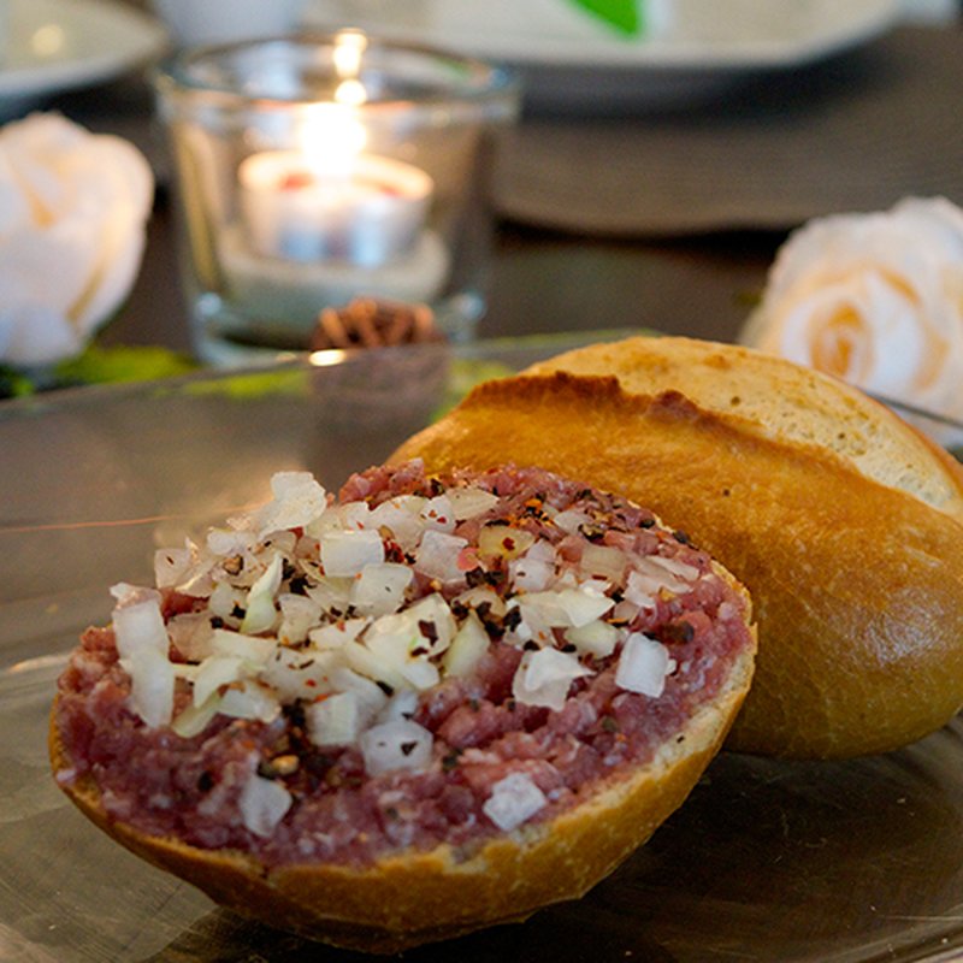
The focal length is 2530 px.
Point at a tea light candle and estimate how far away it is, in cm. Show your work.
Pixel: (332, 206)
Opposite edges: (241, 201), (426, 213)
Size in the image = √((426 - 241)² + (213 - 201)²) = 185 px
Actual size ≈ 4.2 cm
Distance = focal length × actual size / size in the image = 2530 × 4.2 / 185 = 57.4 cm
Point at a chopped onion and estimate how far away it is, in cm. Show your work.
Pixel: (566, 607)
Opposite edges: (513, 600), (612, 606)
Size in the image = √((612 - 513)² + (606 - 600)²) = 99 px
Actual size ≈ 1.2 cm
Distance = focal length × actual size / size in the image = 2530 × 1.2 / 99 = 30.7 cm
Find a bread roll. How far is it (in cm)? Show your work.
Pixel: (425, 699)
Opposite edges: (54, 762), (752, 642)
Size in the image = √((752 - 54)² + (762 - 642)²) = 708 px
Actual size ≈ 8.6 cm
Distance = focal length × actual size / size in the image = 2530 × 8.6 / 708 = 30.7 cm
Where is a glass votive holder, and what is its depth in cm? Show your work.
Pixel: (329, 182)
Opposite edges: (181, 229), (517, 113)
Size in the image = √((517 - 181)² + (229 - 113)²) = 355 px
Actual size ≈ 7.9 cm
Distance = focal length × actual size / size in the image = 2530 × 7.9 / 355 = 56.3 cm
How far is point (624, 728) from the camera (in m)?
0.310
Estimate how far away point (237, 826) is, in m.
0.298
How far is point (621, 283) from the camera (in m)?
0.646
